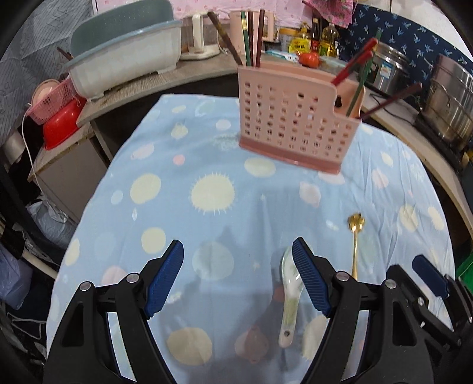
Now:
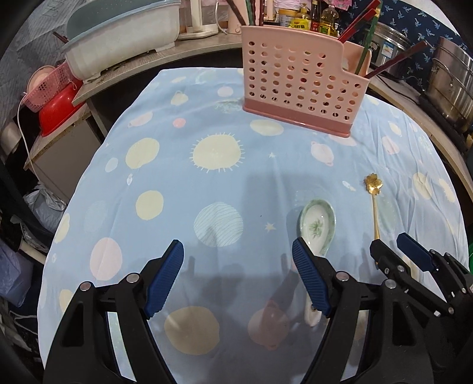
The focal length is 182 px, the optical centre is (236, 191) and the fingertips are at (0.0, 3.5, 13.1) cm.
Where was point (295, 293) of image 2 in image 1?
[274, 320]
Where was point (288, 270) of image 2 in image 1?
[270, 301]
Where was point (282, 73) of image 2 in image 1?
[276, 115]
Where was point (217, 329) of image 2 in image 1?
[209, 345]
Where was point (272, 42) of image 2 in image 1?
[267, 85]
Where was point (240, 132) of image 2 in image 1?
[235, 172]
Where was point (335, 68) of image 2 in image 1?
[327, 111]
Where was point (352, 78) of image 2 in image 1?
[343, 120]
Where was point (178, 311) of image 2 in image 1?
[178, 331]
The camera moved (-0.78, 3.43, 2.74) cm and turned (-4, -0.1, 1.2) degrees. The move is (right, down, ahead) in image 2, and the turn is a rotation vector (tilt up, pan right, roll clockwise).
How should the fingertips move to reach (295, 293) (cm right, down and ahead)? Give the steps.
In image 1: (274, 320)
Lens distortion: large, but it mostly cancels out here
Corrected for the turn = (274, 320) rotated by (4, 0.1, -1.2) degrees = (275, 301)
Shift in x = 275 - 295 = -20 px
Pixels from centre = 275 - 236 = 39 px
Depth = (focal length * move right - pixels from centre * move ahead) / shift = (182 * (-0.78) - 39 * 2.74) / (-20) = (-141.96 - 106.86) / (-20) = -248.82 / (-20) = 12.4 cm
Right of the camera ≈ 4.7 cm
Down from the camera ≈ 8.1 cm
From the fingertips = (right, down, depth) - fingertips = (4.7, 8.1, 12.4) - (0.0, 3.5, 13.1) = (4.7, 4.6, -0.7) cm
Would closing now pinch that exact spot? no
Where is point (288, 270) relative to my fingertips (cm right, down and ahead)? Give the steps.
In image 1: (270, 301)
Lens distortion: large, but it mostly cancels out here
Corrected for the turn = (270, 301) rotated by (4, 0.1, -1.2) degrees = (271, 284)
Shift in x = 271 - 288 = -17 px
Pixels from centre = 271 - 236 = 35 px
Depth = (focal length * move right - pixels from centre * move ahead) / shift = (182 * (-0.78) - 35 * 2.74) / (-17) = (-141.96 - 95.9) / (-17) = -237.86 / (-17) = 14.0 cm
Right of the camera ≈ 4.4 cm
Down from the camera ≈ 6.7 cm
From the fingertips = (right, down, depth) - fingertips = (4.4, 6.7, 14.0) - (0.0, 3.5, 13.1) = (4.4, 3.2, 0.9) cm
Would closing now pinch that exact spot? no
